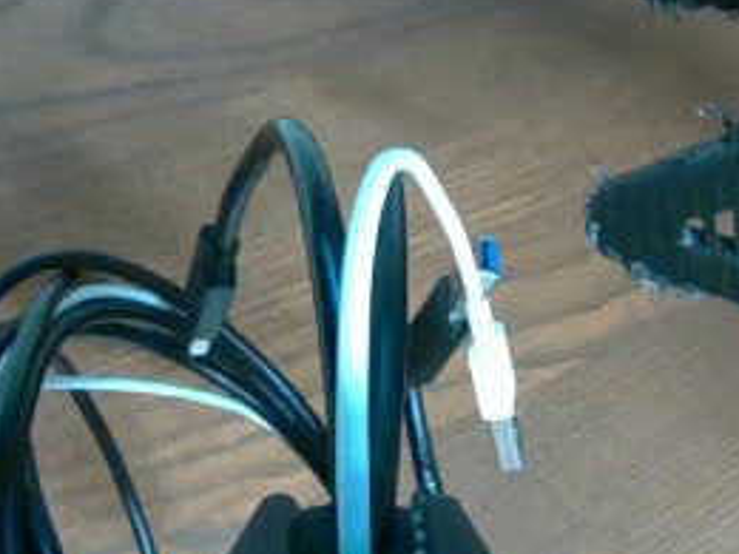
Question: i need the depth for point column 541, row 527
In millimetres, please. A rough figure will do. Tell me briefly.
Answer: About 423 mm from the camera.

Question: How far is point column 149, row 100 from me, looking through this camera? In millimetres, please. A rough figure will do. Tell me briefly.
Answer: Approximately 448 mm.

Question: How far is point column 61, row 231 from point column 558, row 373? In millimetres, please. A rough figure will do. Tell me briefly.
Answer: Roughly 243 mm.

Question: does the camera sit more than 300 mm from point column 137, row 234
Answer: yes

